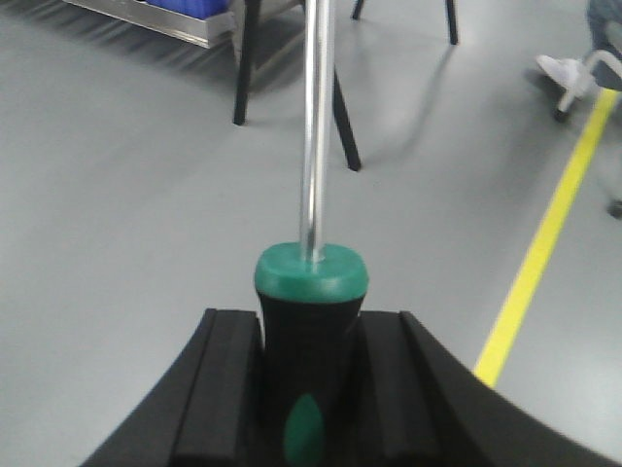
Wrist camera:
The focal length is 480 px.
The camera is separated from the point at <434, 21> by 237.1 centimetres.
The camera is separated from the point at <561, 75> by 197.2 centimetres.
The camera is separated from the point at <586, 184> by 162.0 centimetres.
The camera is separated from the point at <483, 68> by 209.0 centimetres.
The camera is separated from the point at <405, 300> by 134.5 centimetres.
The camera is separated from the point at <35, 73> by 224.9 centimetres.
